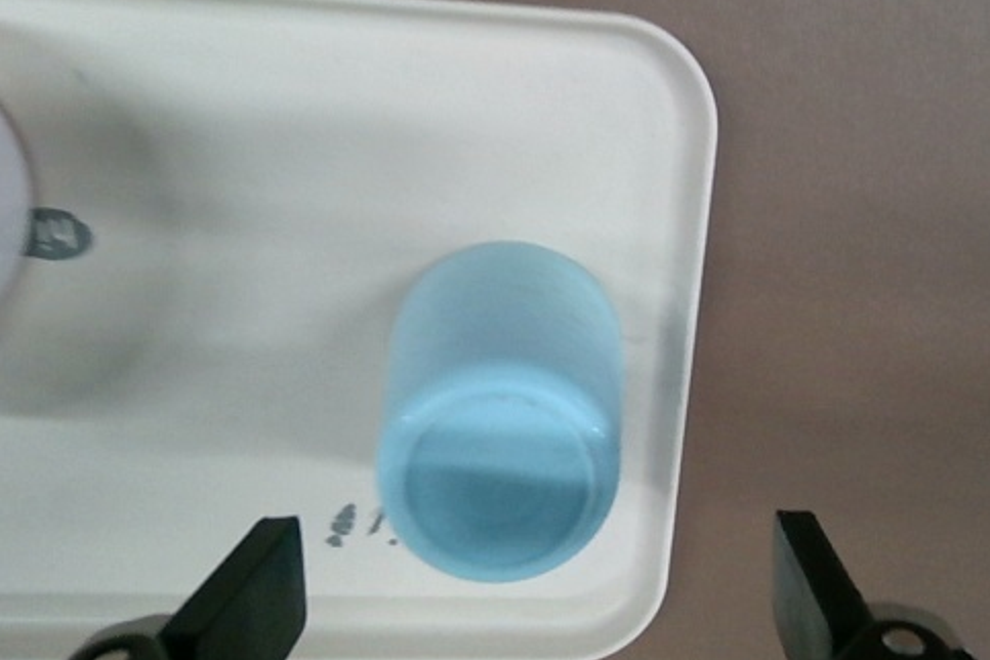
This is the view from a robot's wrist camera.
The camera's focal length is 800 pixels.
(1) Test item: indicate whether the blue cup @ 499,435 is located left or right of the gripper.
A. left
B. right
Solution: A
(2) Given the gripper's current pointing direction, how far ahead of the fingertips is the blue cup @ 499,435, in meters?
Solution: 0.010 meters
